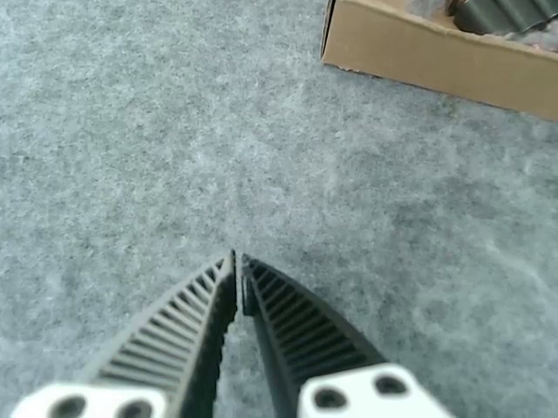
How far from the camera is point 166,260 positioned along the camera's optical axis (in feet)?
0.533

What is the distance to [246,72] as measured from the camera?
7.61 inches

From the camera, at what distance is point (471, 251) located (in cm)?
16.1

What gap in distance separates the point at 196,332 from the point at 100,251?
9.0 centimetres

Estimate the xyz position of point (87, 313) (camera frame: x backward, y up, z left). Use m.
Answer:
(-0.156, -0.040, 0.075)

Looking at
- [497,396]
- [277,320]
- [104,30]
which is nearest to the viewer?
[277,320]

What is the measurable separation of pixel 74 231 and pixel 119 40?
10.2 centimetres

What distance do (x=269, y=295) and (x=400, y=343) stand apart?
0.226 ft

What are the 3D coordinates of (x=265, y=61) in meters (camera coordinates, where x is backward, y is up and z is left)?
(-0.195, 0.075, 0.007)

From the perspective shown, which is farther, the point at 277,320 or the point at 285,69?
the point at 285,69

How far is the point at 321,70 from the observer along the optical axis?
0.193 meters

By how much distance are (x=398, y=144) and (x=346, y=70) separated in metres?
0.047

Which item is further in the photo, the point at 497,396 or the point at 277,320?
the point at 497,396

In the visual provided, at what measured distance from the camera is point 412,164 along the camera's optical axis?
17.5 centimetres

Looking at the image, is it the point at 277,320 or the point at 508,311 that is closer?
the point at 277,320

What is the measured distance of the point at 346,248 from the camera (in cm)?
16.3

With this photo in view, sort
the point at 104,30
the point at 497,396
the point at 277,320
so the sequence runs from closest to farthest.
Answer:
the point at 277,320 → the point at 497,396 → the point at 104,30

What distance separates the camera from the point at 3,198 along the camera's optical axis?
179mm

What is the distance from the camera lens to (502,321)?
15.2 centimetres

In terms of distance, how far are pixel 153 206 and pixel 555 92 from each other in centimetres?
18.2

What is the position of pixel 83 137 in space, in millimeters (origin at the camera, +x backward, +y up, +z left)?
(-183, 35, 91)

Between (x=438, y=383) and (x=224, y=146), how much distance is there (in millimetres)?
130

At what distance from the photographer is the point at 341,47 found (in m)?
0.185
